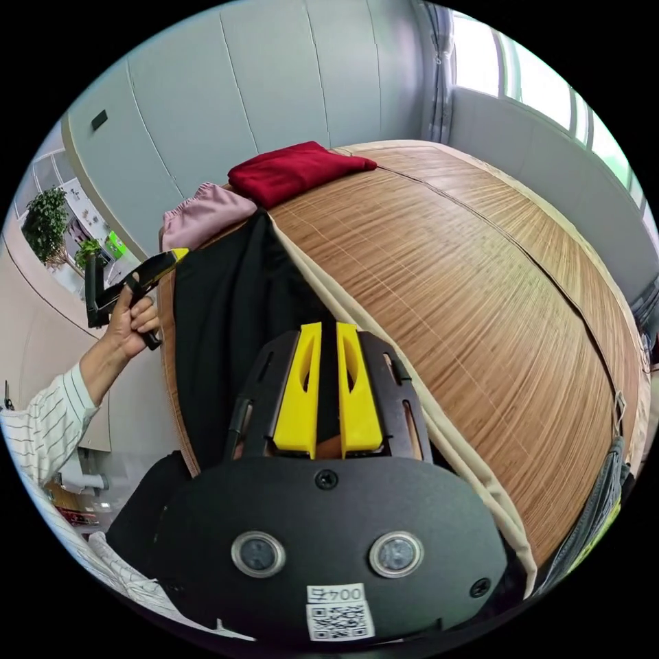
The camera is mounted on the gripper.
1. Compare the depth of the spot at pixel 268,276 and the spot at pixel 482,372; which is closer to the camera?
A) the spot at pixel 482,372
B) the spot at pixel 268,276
A
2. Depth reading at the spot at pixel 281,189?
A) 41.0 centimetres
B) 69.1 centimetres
A
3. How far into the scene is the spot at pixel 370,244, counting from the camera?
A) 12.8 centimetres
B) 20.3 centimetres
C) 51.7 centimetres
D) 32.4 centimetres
D
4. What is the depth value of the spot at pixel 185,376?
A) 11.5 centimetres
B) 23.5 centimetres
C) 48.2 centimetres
B
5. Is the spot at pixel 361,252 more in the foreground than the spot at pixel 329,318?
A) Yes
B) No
B
